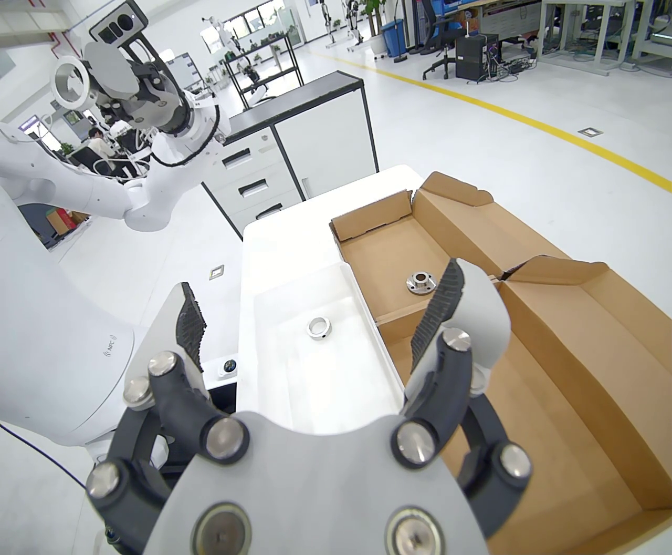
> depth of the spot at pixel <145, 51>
31.4 cm
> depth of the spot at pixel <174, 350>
8.4 cm
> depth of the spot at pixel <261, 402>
44.1 cm
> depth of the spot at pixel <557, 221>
131.7 cm
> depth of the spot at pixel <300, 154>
102.2 cm
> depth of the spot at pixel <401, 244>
59.6 cm
